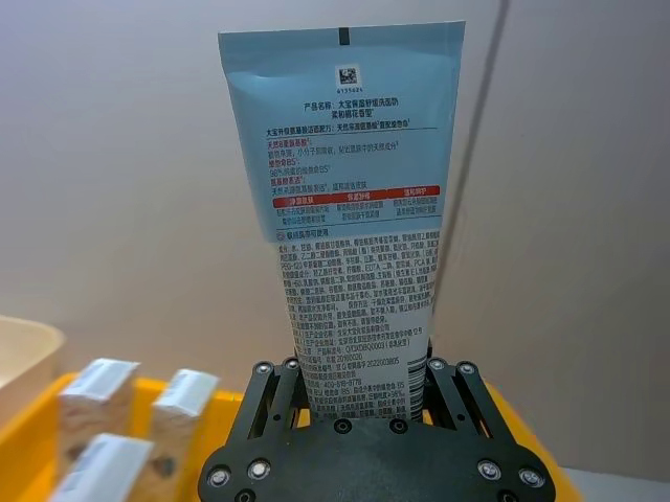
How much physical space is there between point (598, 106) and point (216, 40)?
39.9cm

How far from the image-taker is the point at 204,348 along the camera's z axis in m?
0.465

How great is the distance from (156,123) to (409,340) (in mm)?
385

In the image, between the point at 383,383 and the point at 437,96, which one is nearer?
the point at 437,96

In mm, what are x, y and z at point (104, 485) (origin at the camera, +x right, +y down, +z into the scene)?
(-131, 132, 228)

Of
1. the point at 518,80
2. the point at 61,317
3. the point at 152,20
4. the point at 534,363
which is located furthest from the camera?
the point at 534,363

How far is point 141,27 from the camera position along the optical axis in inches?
15.62

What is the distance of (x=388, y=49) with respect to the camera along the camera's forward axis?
0.095 metres

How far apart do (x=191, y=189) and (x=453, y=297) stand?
310mm

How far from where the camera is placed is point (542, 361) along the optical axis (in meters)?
0.483

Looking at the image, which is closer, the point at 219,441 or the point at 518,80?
the point at 219,441

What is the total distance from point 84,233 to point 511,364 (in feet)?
1.644

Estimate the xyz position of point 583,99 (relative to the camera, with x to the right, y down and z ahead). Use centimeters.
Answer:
(25.9, -15.9, 42.8)

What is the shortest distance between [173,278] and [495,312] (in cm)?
36.3

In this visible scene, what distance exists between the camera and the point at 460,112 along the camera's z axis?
1.402 feet

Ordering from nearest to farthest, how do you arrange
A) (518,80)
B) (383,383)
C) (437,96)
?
(437,96), (383,383), (518,80)

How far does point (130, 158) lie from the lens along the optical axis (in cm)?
42.1

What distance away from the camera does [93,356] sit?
46.3cm

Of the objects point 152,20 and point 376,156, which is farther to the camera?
point 152,20

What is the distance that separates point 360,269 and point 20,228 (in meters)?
0.465

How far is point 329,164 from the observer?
0.341 ft

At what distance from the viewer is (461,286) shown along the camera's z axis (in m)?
0.463

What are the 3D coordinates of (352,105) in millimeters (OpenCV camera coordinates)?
(4, -35, 99)
